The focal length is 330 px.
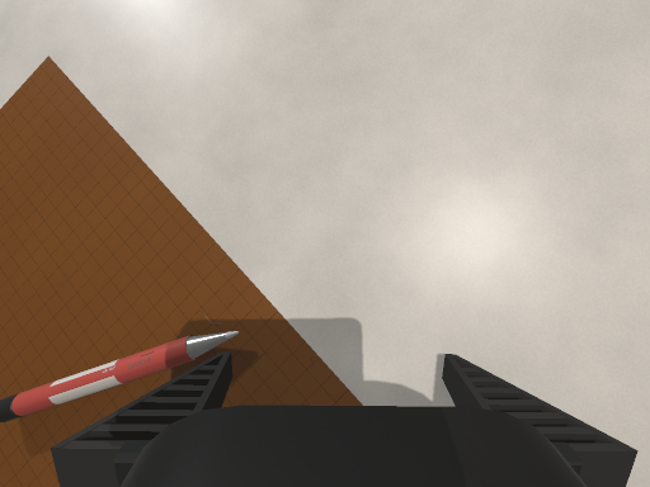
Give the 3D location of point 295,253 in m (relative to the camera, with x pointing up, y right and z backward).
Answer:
(-0.004, -0.013, -0.144)

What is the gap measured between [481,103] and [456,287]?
77mm

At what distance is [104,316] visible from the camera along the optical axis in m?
0.16

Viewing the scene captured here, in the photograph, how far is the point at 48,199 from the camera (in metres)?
0.17

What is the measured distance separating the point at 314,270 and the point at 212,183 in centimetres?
6.4

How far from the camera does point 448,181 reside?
0.14 meters

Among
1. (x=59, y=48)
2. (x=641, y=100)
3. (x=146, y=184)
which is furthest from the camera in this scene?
(x=59, y=48)

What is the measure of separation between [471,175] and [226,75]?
4.87 inches

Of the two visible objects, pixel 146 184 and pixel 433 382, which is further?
pixel 146 184

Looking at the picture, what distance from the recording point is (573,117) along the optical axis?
5.13 inches

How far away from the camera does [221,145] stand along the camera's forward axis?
0.517 feet

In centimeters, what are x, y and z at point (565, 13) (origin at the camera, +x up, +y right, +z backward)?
(9.4, 9.9, -13.6)

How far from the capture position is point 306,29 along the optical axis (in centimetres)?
15.7

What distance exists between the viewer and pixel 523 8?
139 millimetres

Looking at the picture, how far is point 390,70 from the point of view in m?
0.15

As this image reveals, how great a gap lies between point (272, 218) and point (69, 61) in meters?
0.15

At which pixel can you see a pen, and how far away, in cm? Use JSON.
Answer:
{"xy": [109, 374], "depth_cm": 14.1}

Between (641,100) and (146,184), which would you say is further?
(146,184)
